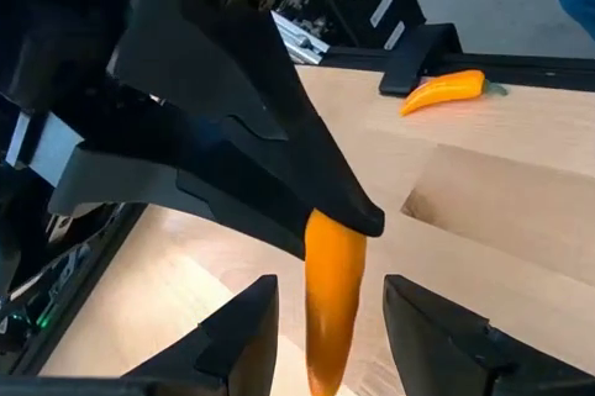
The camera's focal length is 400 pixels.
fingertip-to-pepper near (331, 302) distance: 1.0 cm
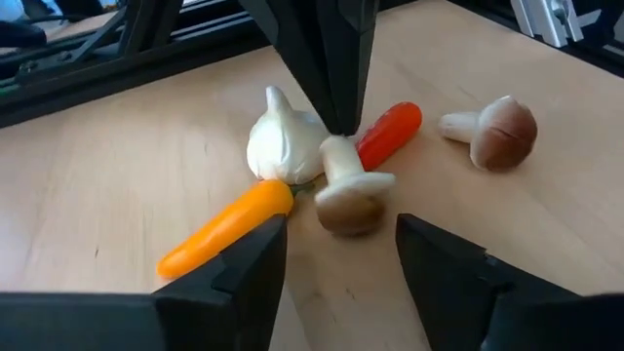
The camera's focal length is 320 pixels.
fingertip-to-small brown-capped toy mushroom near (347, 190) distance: 1.7 cm
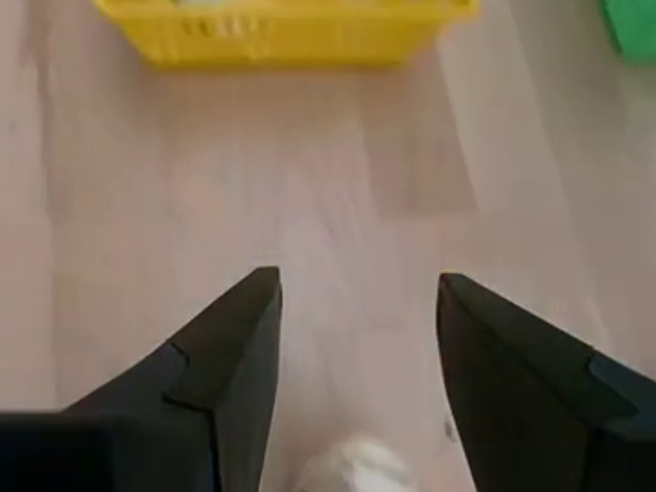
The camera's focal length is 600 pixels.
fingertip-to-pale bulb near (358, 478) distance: 11.5 cm
